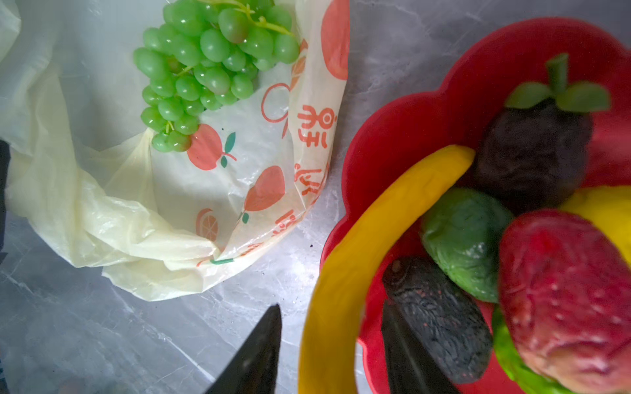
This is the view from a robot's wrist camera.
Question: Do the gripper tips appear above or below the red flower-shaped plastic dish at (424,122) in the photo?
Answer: The gripper tips appear below the red flower-shaped plastic dish at (424,122) in the photo.

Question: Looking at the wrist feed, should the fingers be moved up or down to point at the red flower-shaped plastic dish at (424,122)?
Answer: It's up.

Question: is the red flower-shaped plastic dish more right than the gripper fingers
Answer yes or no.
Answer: Yes.

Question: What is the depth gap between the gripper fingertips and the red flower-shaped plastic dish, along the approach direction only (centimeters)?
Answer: 8.2 cm along the approach axis.

